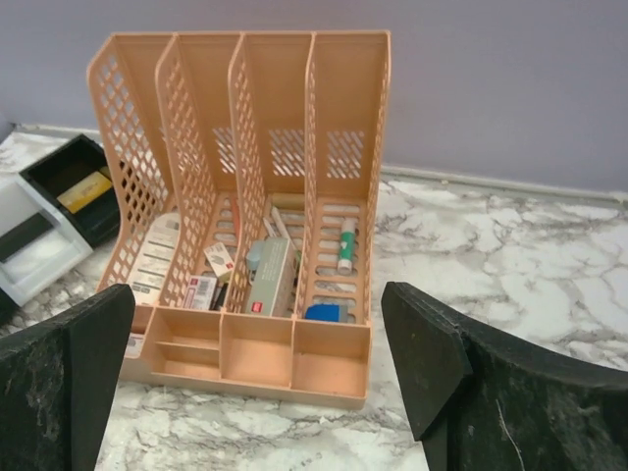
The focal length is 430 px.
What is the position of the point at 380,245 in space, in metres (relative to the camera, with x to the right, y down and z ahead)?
(0.094, 0.015, 0.630)

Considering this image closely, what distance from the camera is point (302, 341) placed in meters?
0.500

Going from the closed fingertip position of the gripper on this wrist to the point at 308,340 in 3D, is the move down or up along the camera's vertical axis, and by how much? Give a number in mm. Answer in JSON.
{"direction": "down", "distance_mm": 102}

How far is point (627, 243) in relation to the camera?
0.626 metres

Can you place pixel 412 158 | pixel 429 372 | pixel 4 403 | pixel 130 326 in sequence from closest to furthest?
pixel 4 403, pixel 429 372, pixel 130 326, pixel 412 158

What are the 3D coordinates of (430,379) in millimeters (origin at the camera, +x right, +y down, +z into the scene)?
(29, 36, 110)

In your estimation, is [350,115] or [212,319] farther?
[350,115]

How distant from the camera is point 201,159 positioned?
58.7 centimetres

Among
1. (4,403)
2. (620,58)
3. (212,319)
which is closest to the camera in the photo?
(4,403)

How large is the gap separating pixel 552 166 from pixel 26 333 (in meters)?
0.714

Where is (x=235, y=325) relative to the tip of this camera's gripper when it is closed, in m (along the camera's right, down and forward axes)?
(-0.071, 0.084, 0.337)

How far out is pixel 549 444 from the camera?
0.065 m

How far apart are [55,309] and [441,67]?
0.623 metres

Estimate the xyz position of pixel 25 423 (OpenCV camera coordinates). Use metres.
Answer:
(-0.057, 0.037, 0.079)

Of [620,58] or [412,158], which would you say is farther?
[412,158]

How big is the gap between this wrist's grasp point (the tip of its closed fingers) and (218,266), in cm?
46.0

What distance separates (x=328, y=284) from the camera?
0.590m

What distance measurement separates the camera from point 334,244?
2.070ft

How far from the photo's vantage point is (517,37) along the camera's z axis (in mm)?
522

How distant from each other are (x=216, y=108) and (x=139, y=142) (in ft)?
0.392

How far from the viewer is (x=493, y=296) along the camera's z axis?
1.893ft

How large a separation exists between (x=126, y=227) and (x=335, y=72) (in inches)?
13.19

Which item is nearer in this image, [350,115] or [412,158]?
[350,115]

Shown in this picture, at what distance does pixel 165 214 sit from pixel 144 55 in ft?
0.843

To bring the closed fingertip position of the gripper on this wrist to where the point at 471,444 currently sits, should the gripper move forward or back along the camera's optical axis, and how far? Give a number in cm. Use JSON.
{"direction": "back", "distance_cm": 5.9}

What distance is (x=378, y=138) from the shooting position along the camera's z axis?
0.495 metres

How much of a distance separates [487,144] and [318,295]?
340 millimetres
